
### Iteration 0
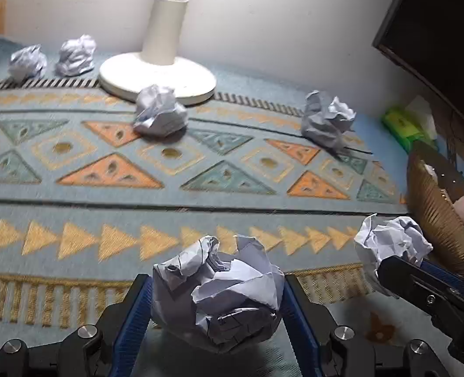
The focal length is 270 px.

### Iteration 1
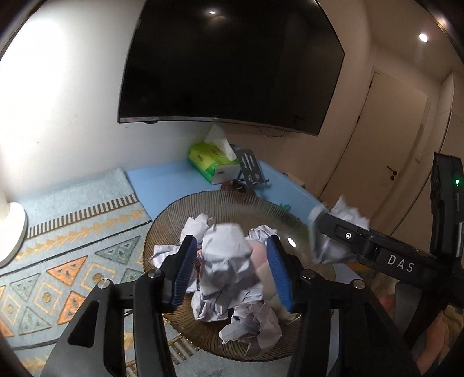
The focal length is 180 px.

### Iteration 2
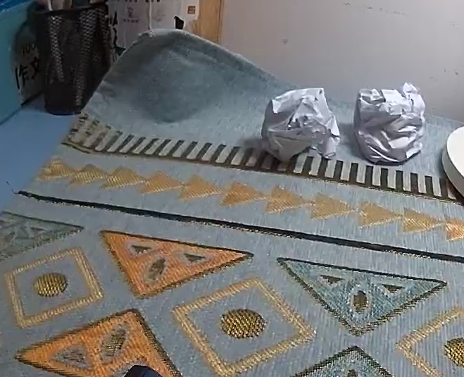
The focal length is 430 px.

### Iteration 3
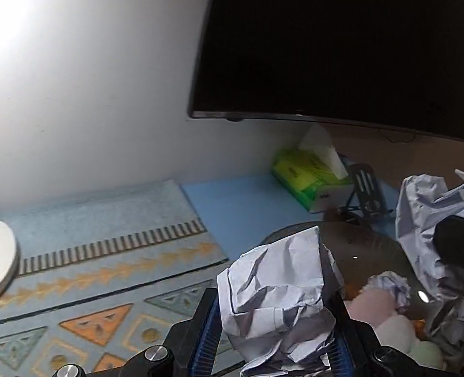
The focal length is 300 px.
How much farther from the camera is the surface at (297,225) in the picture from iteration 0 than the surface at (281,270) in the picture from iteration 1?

14.1 cm.

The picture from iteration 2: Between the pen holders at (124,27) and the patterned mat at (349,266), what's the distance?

23.9 cm.

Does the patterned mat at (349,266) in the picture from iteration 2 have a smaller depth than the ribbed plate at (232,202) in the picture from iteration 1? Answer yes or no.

Yes.

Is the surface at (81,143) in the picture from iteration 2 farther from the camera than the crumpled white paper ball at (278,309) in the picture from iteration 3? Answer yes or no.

Yes.

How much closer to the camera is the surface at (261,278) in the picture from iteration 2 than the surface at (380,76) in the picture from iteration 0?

30.1 cm.

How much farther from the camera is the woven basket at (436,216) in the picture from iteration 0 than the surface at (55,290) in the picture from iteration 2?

3.3 cm.

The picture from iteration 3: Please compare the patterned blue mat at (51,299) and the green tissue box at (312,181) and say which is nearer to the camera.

The patterned blue mat.

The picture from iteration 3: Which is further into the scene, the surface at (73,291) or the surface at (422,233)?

The surface at (73,291).

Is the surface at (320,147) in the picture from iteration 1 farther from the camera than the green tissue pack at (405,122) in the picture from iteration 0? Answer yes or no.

Yes.

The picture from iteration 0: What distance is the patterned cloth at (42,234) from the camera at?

14.0 cm.

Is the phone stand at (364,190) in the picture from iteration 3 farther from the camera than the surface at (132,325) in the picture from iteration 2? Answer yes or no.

Yes.

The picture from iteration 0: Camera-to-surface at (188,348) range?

12.6 cm.

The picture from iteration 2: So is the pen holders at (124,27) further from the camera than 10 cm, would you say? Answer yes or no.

Yes.

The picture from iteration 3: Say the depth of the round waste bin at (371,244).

35.7 cm.

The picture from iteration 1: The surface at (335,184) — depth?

211.4 cm.

